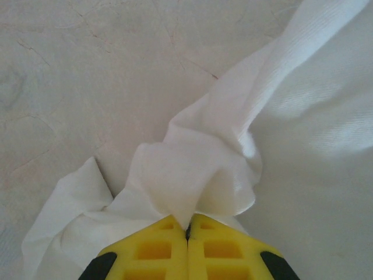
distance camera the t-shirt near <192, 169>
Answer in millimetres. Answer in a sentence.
It's 94 mm away.
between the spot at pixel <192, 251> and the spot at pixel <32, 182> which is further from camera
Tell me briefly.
Looks like the spot at pixel <32, 182>.
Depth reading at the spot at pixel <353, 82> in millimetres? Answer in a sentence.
The spot at pixel <353, 82> sits about 79 mm away.
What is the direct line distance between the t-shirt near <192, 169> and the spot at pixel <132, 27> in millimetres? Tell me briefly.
About 87 mm.
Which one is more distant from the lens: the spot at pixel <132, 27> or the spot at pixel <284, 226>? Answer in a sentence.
The spot at pixel <132, 27> is the farther one.
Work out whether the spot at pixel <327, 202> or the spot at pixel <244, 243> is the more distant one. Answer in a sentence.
The spot at pixel <327, 202> is deeper.
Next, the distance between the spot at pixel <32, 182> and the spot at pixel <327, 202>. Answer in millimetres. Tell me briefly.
Somewhere around 266 mm.
